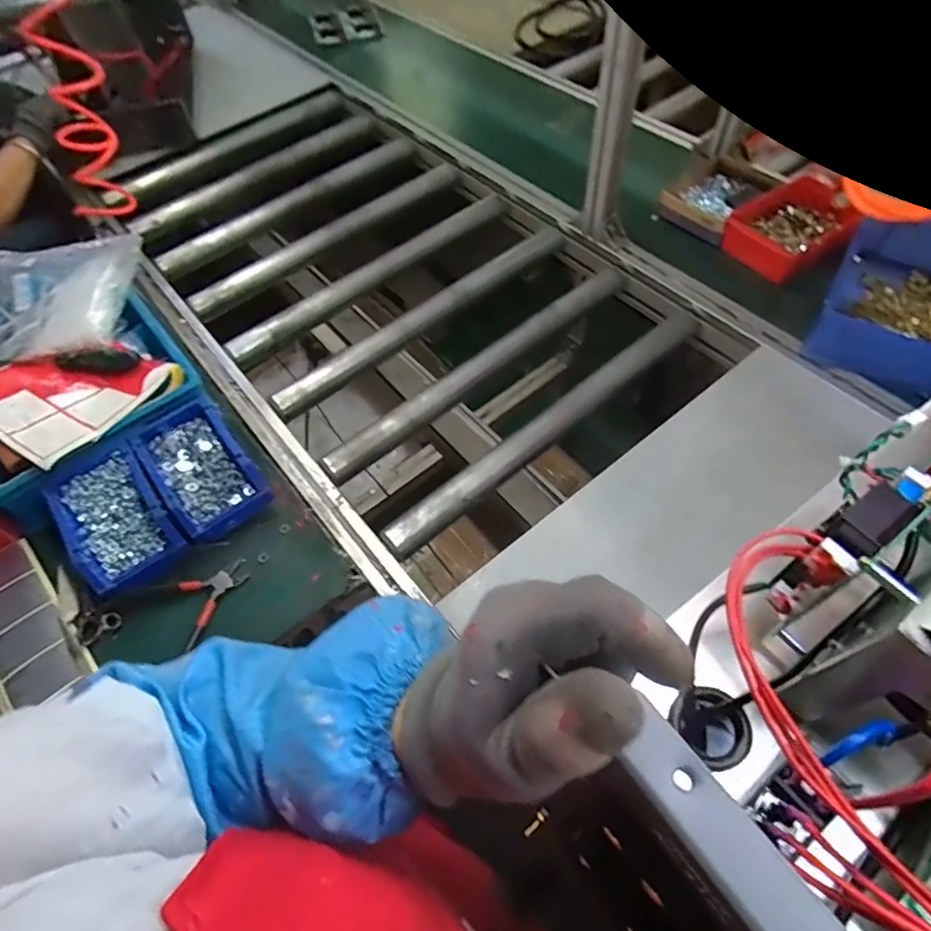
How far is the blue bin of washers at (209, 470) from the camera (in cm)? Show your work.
Endpoints: (164, 415), (239, 527)
Real size ≈ 16.9 cm
Apparent size = √((239 − 164)² + (527 − 415)²) = 135 px
Focal length ≈ 570 px
Depth = focal length × real size / apparent size = 570 × 16.9 / 135 = 71.4 cm
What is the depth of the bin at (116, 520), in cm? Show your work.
Endpoints: (74, 463), (147, 584)
Real size ≈ 16.4 cm
Apparent size = √((147 − 74)² + (584 − 463)²) = 141 px
Depth = focal length × real size / apparent size = 570 × 16.4 / 141 = 66.3 cm
